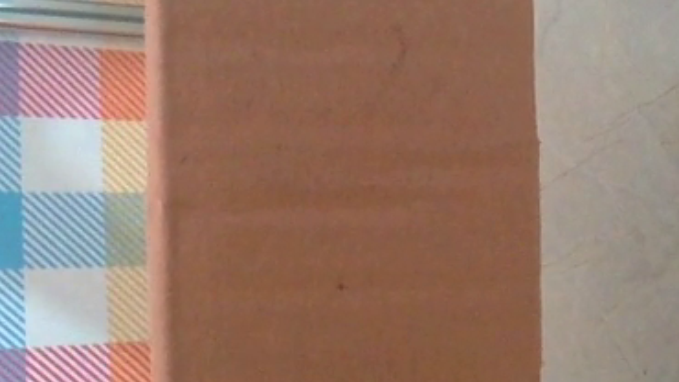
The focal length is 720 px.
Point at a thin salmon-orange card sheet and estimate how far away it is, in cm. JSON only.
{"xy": [345, 193], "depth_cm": 8.0}
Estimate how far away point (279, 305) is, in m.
0.079
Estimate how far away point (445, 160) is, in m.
0.082
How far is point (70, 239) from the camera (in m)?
0.819
